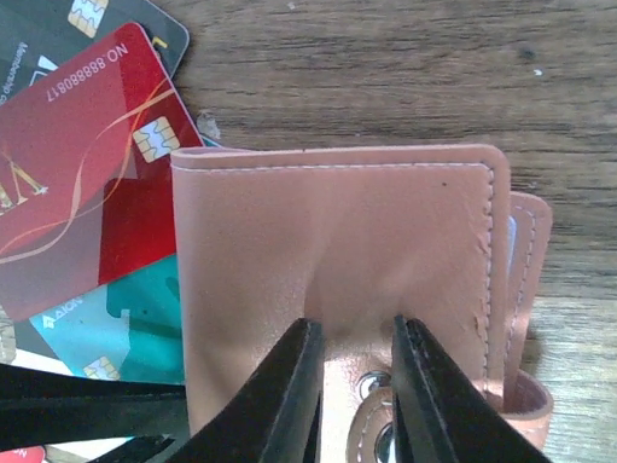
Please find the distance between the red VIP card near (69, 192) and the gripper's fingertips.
around 8.9 centimetres
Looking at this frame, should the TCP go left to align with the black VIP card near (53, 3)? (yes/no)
yes
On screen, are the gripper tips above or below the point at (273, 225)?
below
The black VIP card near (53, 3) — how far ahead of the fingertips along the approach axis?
around 5.0 centimetres
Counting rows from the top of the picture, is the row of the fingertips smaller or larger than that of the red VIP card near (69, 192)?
larger
